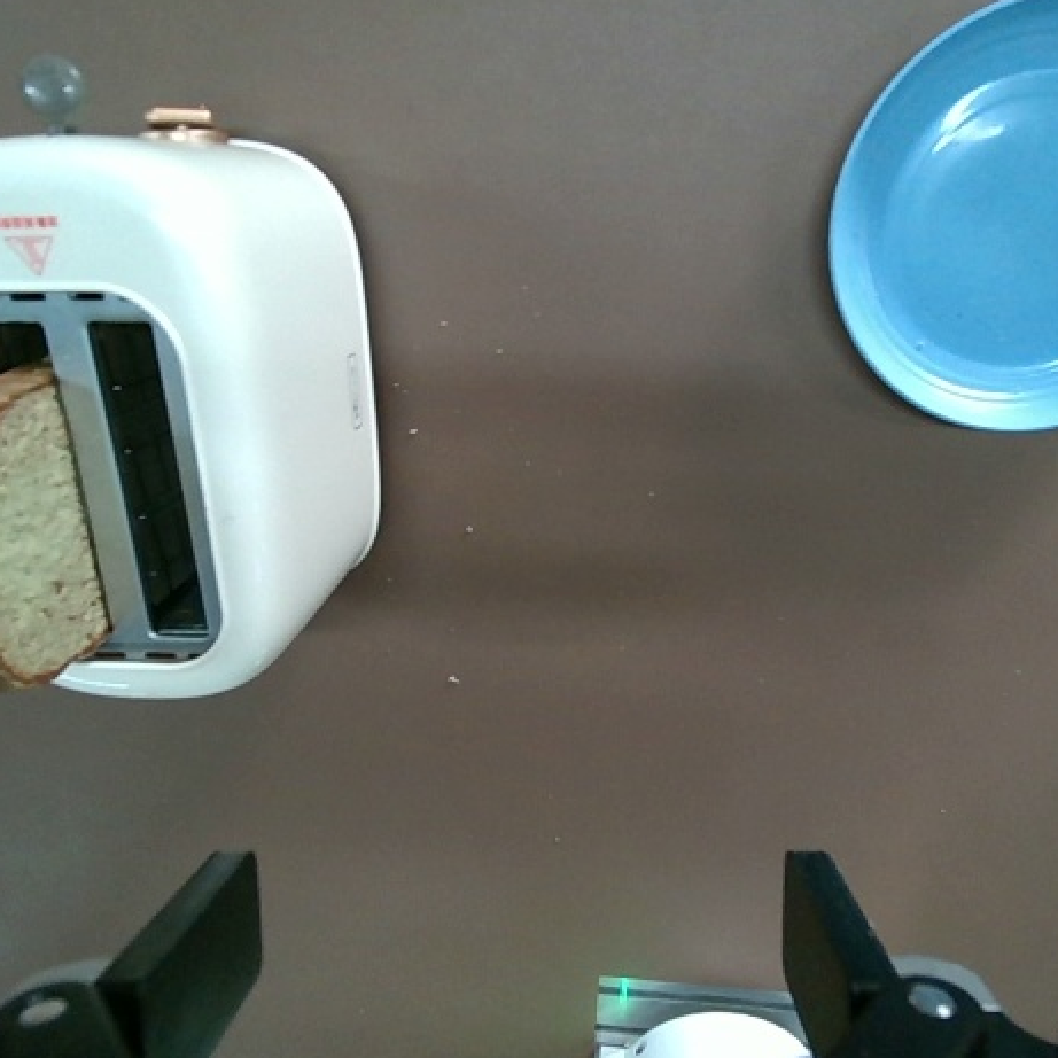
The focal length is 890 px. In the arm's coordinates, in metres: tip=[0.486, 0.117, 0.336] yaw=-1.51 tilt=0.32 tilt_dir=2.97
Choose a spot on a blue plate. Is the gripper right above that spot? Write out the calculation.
Blue plate: pixel (1056, 189)
Going straight down, the gripper lands at: (610, 397)
Offset right in the image ≈ 0.217 m
Offset up in the image ≈ 0.104 m
Image right, in the arm's axes = (cos(yaw), sin(yaw)) = (cos(-1.51), sin(-1.51)) = (0.061, -0.998)
Image up, in the arm's axes = (-sin(yaw), cos(yaw)) = (0.998, 0.061)
Move = offset right × image right + offset up × image up = 0.217 × (0.061, -0.998) + 0.104 × (0.998, 0.061) = (0.117, -0.210) m
Goal = tip + move = (0.486, 0.117) + (0.117, -0.210) = (0.603, -0.093) m
Length of the move = √(0.117² + (-0.210)²) = 0.240 m
Lined up (within 0.02 m)? 0.240 ≥ 0.02, so no
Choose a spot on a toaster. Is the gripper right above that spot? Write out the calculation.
Toaster: pixel (173, 260)
Going straight down, the gripper lands at: (610, 397)
Offset right in the image ≈ -0.145 m
Offset up in the image ≈ 0.091 m
Image right, in the arm's axes = (cos(yaw), sin(yaw)) = (cos(-1.51), sin(-1.51)) = (0.061, -0.998)
Image up, in the arm's axes = (-sin(yaw), cos(yaw)) = (0.998, 0.061)
Move = offset right × image right + offset up × image up = -0.145 × (0.061, -0.998) + 0.091 × (0.998, 0.061) = (0.082, 0.150) m
Goal = tip + move = (0.486, 0.117) + (0.082, 0.150) = (0.568, 0.267) m
Length of the move = √(0.082² + 0.150²) = 0.171 m
Lined up (within 0.02 m)? 0.171 ≥ 0.02, so no
